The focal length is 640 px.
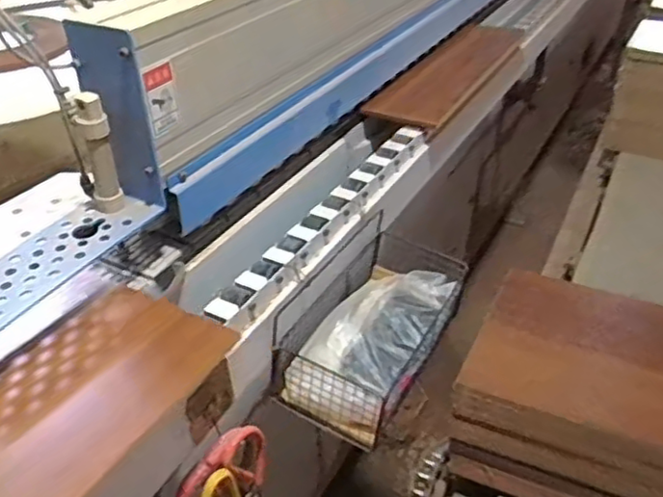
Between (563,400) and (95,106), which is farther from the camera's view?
(563,400)

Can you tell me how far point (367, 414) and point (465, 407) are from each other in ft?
0.351

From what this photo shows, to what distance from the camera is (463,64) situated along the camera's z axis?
1.039 m

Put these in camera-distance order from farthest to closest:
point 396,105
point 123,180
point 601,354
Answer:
point 396,105
point 601,354
point 123,180

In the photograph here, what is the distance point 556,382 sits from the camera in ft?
2.280

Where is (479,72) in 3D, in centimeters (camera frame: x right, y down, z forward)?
(24.3, -28.9, 104.1)

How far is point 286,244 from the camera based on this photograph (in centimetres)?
70.8

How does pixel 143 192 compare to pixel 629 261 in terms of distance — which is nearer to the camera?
pixel 143 192

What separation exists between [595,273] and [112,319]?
1053mm

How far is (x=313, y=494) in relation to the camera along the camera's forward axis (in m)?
1.199

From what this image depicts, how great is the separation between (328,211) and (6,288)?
1.184 ft

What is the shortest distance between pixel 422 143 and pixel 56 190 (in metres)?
0.511

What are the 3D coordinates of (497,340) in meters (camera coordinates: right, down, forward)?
(0.197, 0.109, 0.752)

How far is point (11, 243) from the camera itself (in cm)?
67.7

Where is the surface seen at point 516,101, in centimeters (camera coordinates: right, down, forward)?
(52.6, -41.9, 180.7)

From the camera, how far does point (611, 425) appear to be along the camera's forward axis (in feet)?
2.049

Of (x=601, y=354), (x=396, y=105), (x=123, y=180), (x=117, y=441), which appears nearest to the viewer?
(x=117, y=441)

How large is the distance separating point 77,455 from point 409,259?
485 millimetres

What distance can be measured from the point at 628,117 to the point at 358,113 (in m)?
0.887

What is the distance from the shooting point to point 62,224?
2.027 ft

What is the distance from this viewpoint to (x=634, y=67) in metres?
1.422

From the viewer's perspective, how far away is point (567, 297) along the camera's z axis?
2.671 ft

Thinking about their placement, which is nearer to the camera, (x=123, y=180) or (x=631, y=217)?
(x=123, y=180)
